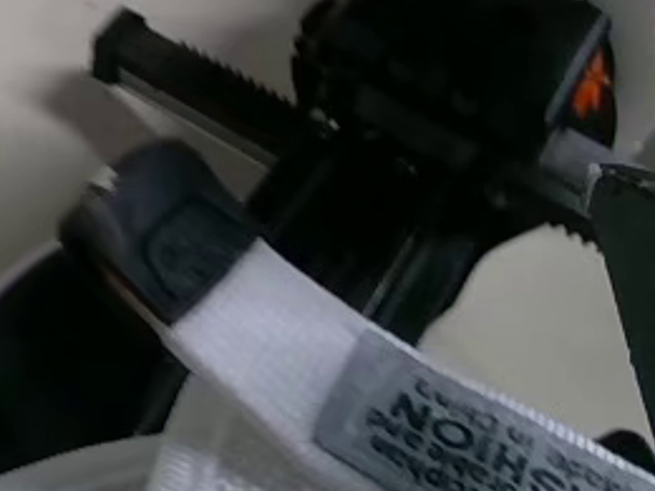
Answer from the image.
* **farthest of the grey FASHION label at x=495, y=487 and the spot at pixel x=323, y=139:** the spot at pixel x=323, y=139
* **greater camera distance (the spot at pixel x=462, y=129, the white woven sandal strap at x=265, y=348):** the spot at pixel x=462, y=129
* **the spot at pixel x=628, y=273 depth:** 101 millimeters
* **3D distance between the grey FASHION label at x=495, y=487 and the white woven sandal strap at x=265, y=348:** 29 millimeters
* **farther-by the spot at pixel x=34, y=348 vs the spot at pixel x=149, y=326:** 25 millimeters
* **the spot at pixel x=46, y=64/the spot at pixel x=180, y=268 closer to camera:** the spot at pixel x=180, y=268
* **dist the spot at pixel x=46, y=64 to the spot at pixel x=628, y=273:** 130 millimeters
